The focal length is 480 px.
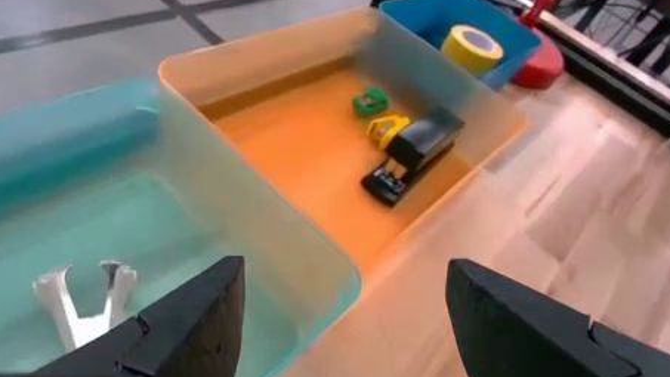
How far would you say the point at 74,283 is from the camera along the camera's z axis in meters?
0.268

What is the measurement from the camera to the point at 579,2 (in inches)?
95.50

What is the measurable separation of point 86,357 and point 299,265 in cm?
22.5

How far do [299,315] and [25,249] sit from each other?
0.169 metres

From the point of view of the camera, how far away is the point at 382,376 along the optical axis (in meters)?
0.294

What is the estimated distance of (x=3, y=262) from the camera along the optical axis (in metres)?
0.260

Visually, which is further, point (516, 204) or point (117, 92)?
point (516, 204)

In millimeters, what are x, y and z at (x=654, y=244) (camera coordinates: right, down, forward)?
(314, 56, 488)

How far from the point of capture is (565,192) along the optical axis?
0.501 m

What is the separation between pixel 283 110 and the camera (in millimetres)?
434

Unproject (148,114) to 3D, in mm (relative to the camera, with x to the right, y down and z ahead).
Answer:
(-126, -50, 316)

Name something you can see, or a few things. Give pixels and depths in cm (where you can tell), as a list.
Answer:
- silver staple remover (88, 330)
- black stapler (413, 157): 36.9 cm

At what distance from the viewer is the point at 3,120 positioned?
0.259 metres

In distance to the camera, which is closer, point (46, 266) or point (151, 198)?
point (46, 266)

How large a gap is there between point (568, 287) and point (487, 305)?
36.1 centimetres

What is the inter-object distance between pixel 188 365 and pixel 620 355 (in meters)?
0.060

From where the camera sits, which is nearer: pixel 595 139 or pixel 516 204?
pixel 516 204

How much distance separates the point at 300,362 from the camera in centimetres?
28.2
